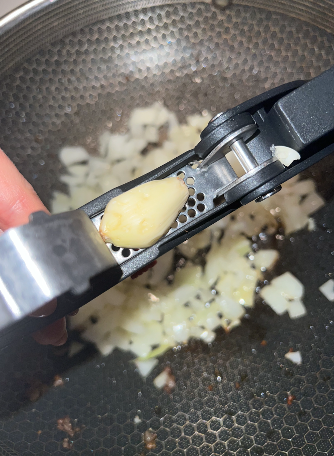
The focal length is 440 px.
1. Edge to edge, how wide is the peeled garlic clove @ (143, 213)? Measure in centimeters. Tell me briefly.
About 1.8 cm across.
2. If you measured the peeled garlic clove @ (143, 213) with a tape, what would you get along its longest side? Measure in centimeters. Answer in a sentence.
That's around 3.1 cm.
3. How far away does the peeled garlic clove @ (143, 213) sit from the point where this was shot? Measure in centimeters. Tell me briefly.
Roughly 13.7 cm.
